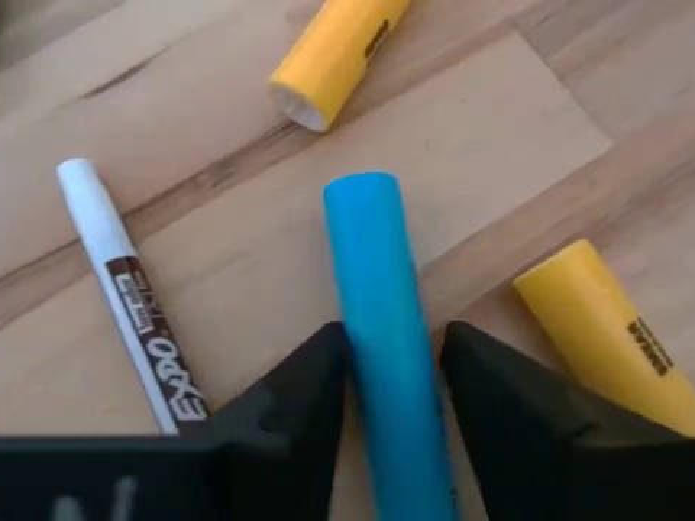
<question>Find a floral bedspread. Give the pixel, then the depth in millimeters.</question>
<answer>I can't see the floral bedspread here.</answer>
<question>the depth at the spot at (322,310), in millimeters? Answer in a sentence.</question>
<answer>The image puts the spot at (322,310) at a depth of 115 mm.</answer>
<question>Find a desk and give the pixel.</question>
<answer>(585,130)</answer>
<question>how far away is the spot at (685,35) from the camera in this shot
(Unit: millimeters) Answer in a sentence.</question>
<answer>From where the picture was taken, the spot at (685,35) is about 123 mm away.</answer>
